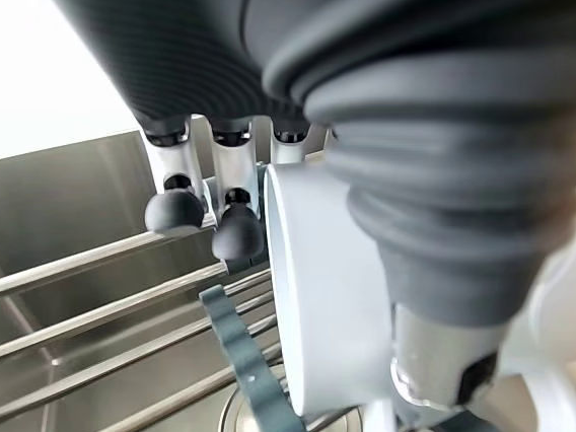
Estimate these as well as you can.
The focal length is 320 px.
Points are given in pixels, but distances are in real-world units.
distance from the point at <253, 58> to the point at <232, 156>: 7.7cm
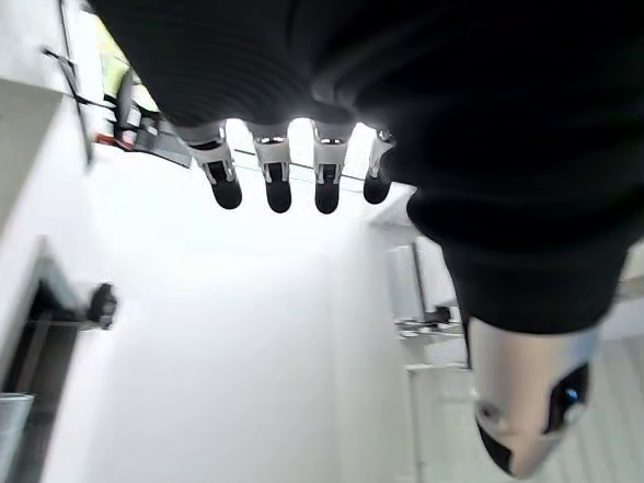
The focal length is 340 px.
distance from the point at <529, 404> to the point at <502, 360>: 1.0cm
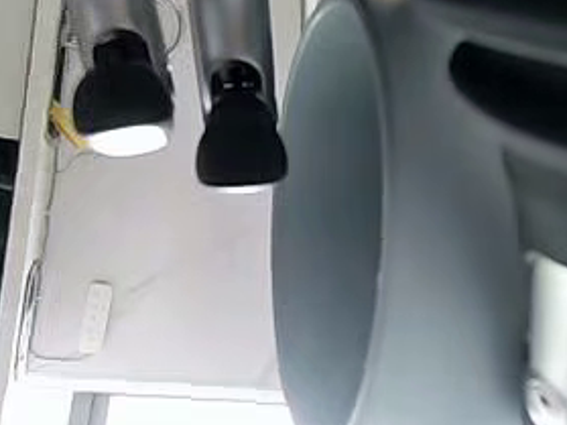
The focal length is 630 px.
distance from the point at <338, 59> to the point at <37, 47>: 131.3cm
